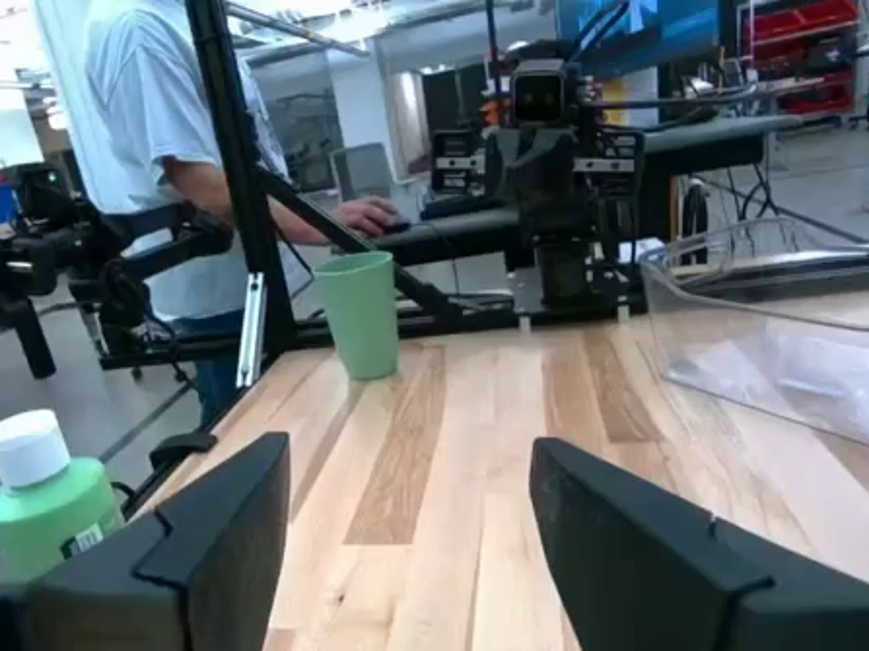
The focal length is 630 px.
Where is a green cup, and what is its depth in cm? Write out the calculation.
Location: (356, 278)
Edge pixels: (351, 255), (376, 378)
Span in the image = √((376 - 351)² + (378 - 255)²) = 126 px
True span ≈ 13.9 cm
Distance = focal length × true span / span in the image = 630 × 13.9 / 126 = 69.5 cm
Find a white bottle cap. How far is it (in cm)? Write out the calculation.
Location: (28, 447)
Edge pixels: (15, 417), (40, 480)
Span in the image = √((40 - 15)² + (480 - 417)²) = 68 px
True span ≈ 2.8 cm
Distance = focal length × true span / span in the image = 630 × 2.8 / 68 = 25.9 cm
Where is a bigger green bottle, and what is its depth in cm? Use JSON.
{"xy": [49, 512], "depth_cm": 24.5}
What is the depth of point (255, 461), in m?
0.09
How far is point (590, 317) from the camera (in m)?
0.73
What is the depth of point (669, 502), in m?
0.08
